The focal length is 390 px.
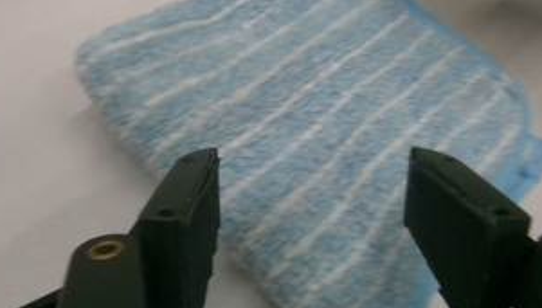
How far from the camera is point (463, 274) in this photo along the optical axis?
0.076m

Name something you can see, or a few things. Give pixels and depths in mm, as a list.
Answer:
- cloth [314, 99]: 159 mm

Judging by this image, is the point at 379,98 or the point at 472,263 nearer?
the point at 472,263

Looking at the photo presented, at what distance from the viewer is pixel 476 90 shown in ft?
0.592

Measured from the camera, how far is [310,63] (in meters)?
0.166

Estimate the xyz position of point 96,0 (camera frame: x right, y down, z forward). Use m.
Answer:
(-0.086, -0.075, 0.192)

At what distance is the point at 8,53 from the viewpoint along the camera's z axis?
0.170 meters

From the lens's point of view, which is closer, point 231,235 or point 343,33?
point 231,235

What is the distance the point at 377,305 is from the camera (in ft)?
0.414

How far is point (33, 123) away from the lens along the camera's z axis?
155 millimetres

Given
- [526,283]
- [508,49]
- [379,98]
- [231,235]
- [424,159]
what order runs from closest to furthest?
[526,283], [424,159], [231,235], [379,98], [508,49]

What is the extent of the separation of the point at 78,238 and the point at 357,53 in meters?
0.135

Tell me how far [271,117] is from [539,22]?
18.7cm

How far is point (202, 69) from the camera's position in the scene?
15.4 cm

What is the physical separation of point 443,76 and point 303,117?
0.245 ft

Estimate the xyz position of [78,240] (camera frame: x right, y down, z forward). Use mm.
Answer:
(-67, 30, 136)

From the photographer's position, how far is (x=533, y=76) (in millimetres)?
205
